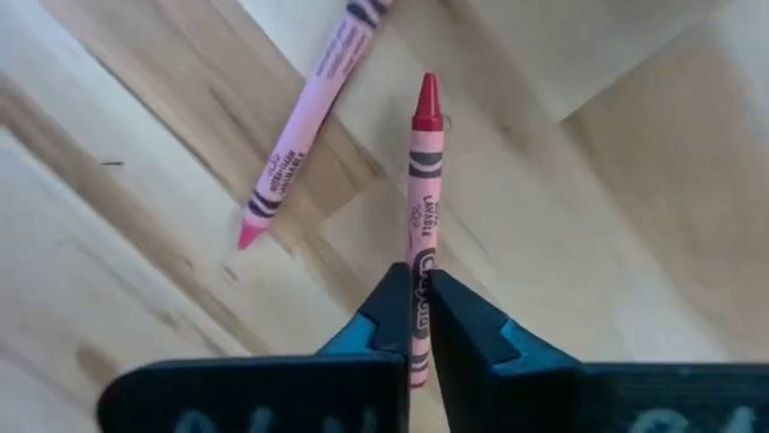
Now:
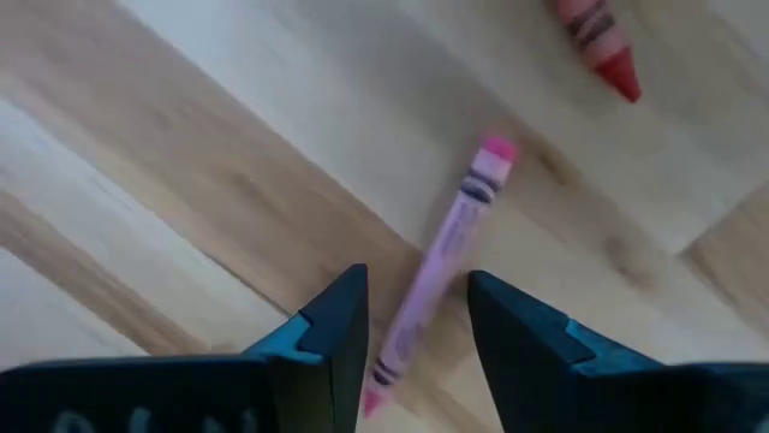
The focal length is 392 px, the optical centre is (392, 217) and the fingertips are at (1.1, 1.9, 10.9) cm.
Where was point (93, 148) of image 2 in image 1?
out of view
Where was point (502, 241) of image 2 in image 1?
[384, 73]
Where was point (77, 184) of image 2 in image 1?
out of view
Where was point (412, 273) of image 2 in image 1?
[293, 97]
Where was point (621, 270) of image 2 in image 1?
[504, 129]
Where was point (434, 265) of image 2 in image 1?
[310, 85]
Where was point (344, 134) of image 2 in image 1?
out of view
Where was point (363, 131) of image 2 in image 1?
out of view
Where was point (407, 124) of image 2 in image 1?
out of view
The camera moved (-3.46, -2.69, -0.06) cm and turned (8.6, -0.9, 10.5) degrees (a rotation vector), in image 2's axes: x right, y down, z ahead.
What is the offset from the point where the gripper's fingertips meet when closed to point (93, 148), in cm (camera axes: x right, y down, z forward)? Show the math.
Same point in image 1: out of view, so can't triangulate
Estimated depth ≈ 11.0 cm
Right of the camera = (x − centre x) × depth / focal length = (93 − 392) × 11.0 / 392 = -8.4 cm
Down from the camera = (y − centre y) × depth / focal length = (148 − 217) × 11.0 / 392 = -1.9 cm
Offset = (right, down, depth) − fingertips = (-8.4, -1.9, 11.0) − (1.1, 1.9, 10.9) = (-9.5, -3.8, 0.1) cm
Between the fingers? no
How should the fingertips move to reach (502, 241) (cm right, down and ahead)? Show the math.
Same point in image 1: (384, 73)
Lens distortion: small
Corrected for the turn = (384, 73) rotated by (-8.6, 0.9, -10.5) degrees = (371, 140)
Disparity in x = 371 − 502 = -131 px
Pixels from centre = 371 − 392 = -21 px
Depth = (focal length × move right − pixels from centre × move ahead) / disparity = (392 × (-3.46) − (-21) × (-0.06)) / (-131) = (-1356.32 − 1.26) / (-131) = -1357.58 / (-131) = 10.4 cm
Right of the camera = (x − centre x) × depth / focal length = (502 − 392) × 10.4 / 392 = 2.9 cm
Down from the camera = (y − centre y) × depth / focal length = (241 − 217) × 10.4 / 392 = 0.6 cm
Offset = (right, down, depth) − fingertips = (2.9, 0.6, 10.4) − (1.1, 1.9, 10.9) = (1.8, -1.3, -0.5) cm
Between the fingers? maybe
